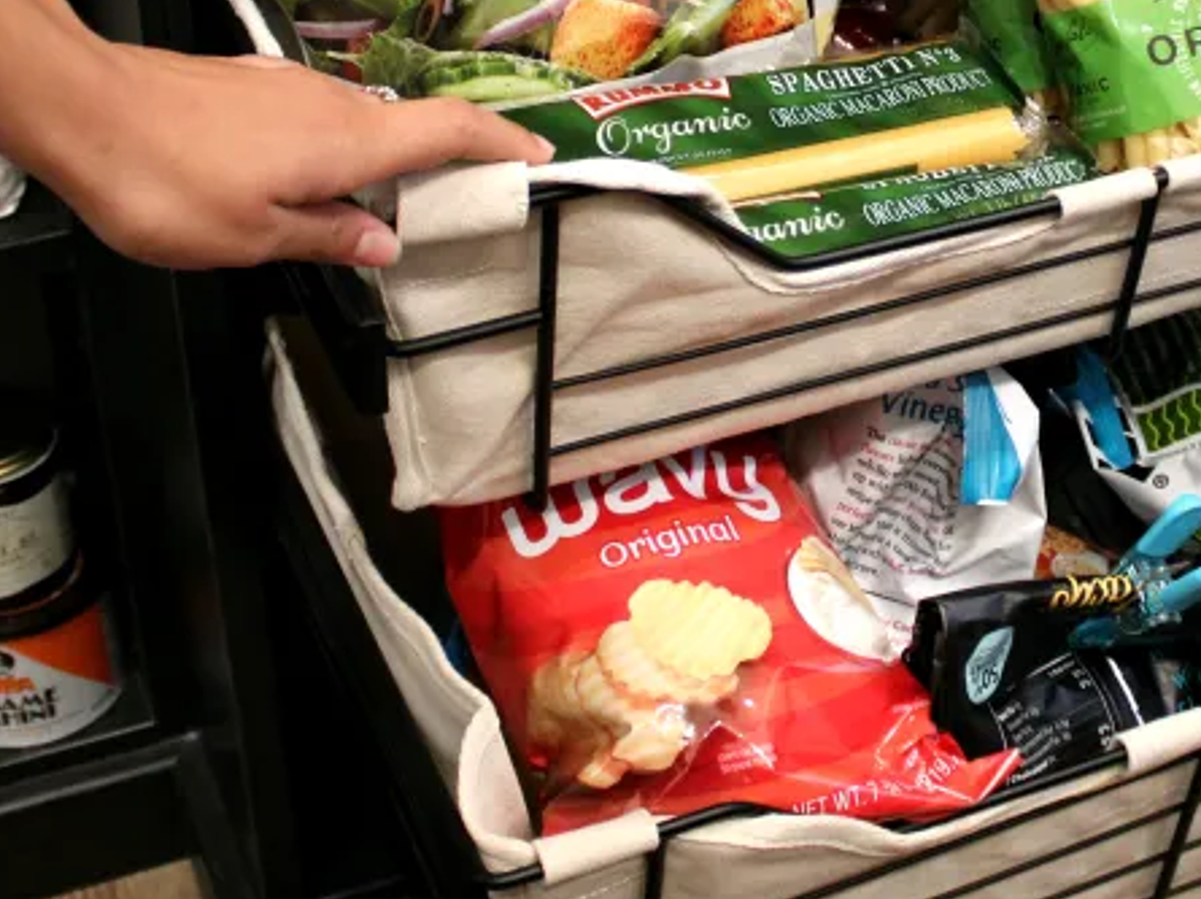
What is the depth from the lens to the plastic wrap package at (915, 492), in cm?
91.9
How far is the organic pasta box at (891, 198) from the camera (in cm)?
77.9
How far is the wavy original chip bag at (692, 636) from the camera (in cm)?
80.8
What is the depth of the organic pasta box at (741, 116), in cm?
80.8
